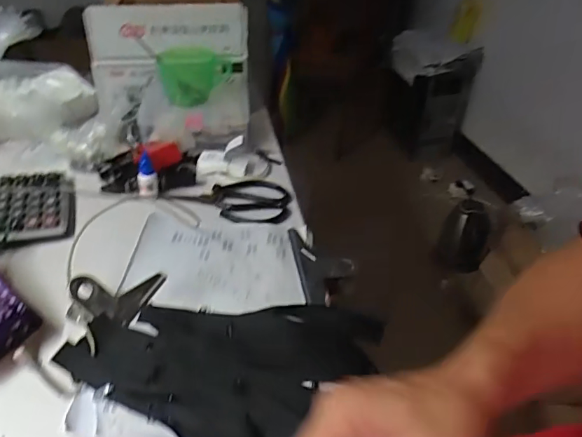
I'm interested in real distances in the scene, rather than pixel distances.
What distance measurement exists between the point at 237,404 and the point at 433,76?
80.45 inches

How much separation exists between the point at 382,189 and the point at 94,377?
1919 mm

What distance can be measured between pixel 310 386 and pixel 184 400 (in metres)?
0.113

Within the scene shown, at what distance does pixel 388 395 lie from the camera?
26.8cm

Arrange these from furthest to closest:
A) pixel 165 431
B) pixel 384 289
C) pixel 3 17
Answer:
pixel 384 289
pixel 3 17
pixel 165 431

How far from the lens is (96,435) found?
1.239 ft

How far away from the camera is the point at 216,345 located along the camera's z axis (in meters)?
0.438

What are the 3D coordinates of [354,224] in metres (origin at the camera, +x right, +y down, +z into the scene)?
(0.287, 0.024, 2.205)

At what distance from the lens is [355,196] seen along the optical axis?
7.429ft

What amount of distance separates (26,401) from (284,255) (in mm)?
308

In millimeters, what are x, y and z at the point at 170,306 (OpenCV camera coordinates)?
(-129, 93, 494)

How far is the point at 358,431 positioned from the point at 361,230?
1.943 metres

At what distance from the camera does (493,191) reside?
7.087 feet

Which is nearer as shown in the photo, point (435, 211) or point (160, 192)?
point (160, 192)

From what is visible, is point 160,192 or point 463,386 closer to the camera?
point 463,386

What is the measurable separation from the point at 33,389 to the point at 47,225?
0.237 metres

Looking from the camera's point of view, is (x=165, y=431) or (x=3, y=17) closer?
(x=165, y=431)

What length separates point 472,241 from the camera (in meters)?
1.689

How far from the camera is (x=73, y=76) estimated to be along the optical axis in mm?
836

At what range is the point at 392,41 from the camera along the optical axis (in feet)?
7.536

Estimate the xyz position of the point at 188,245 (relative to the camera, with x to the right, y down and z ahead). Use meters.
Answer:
(-0.130, 0.033, 0.583)

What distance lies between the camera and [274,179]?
713 millimetres

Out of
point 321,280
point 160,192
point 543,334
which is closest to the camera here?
point 543,334
